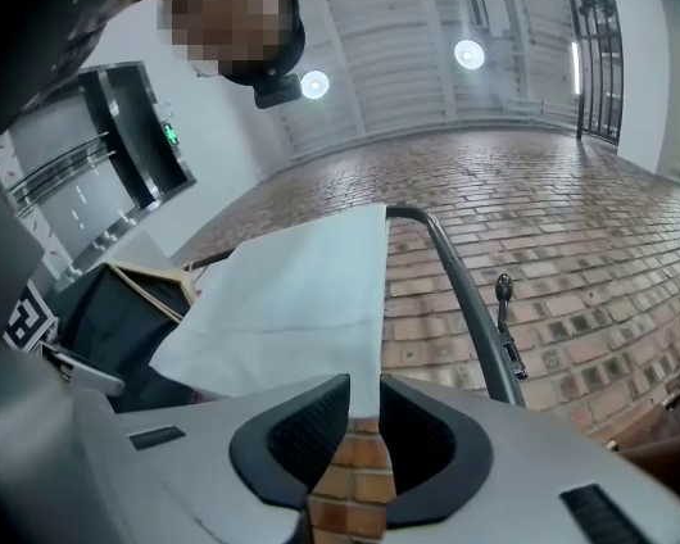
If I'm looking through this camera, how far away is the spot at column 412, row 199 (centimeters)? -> 86.2 centimetres
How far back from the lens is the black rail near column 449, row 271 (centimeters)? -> 20.6 centimetres
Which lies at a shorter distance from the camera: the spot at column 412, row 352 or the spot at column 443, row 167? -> The spot at column 412, row 352
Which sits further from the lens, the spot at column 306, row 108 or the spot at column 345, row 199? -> The spot at column 306, row 108
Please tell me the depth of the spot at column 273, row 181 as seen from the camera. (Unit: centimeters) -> 280.3 centimetres
